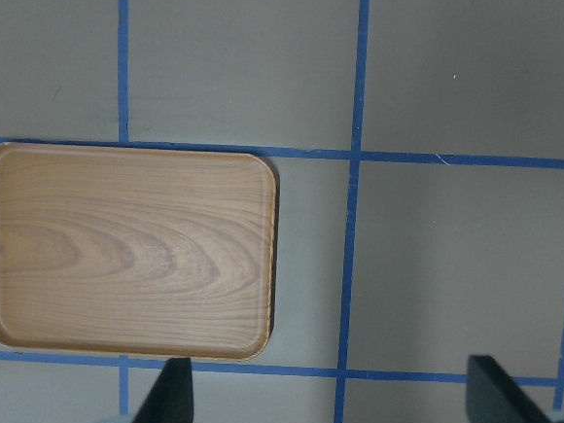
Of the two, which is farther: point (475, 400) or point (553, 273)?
point (553, 273)

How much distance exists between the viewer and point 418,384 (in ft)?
1.644

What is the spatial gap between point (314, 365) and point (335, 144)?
0.245 metres

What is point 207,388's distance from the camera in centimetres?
51.1

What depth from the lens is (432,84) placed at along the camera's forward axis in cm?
45.6

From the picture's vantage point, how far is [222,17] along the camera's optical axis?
45.5cm

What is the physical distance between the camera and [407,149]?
466mm

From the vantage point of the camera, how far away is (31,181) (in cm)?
48.6

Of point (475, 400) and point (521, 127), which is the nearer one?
point (475, 400)

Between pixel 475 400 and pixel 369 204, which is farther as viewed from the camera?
pixel 369 204

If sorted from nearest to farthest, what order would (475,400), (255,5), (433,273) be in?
(475,400)
(255,5)
(433,273)

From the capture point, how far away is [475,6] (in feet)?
1.455

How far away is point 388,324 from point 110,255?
31.2 centimetres

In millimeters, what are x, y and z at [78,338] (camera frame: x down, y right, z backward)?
(142, -226, -508)

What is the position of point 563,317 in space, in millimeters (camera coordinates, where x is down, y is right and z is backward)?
(116, 307, -484)

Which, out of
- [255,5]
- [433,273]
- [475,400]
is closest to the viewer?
[475,400]

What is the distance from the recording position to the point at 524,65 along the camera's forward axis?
17.69 inches

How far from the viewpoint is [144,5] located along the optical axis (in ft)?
1.499

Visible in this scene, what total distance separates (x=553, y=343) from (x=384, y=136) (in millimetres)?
295

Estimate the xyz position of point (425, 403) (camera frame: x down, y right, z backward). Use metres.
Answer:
(0.215, 0.161, -0.504)

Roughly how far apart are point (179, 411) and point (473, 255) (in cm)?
41.7

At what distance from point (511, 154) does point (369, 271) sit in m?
0.193

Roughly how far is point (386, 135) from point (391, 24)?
11.1 centimetres
